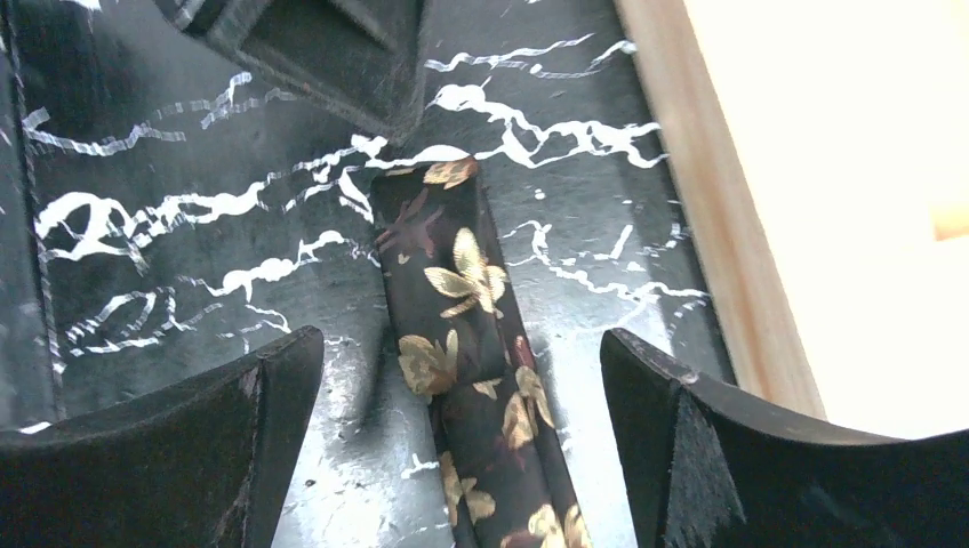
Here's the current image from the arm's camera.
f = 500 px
Along the viewing direction, how far away is the fabric at (453, 307)?
Roughly 160 mm.

